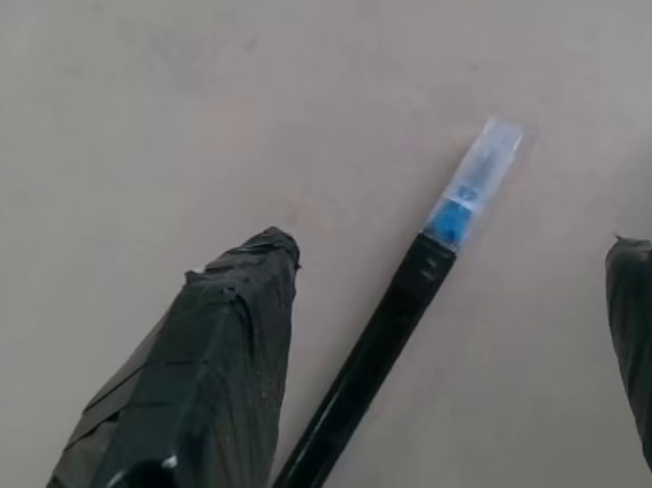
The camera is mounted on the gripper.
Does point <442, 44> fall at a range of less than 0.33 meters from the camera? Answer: Yes.
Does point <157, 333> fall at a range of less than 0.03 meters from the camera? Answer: No.
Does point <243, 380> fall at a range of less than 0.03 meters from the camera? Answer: No.
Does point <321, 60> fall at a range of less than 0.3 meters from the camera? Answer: Yes.
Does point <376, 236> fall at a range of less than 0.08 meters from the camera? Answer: No.
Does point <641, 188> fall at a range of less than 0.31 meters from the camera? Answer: Yes.
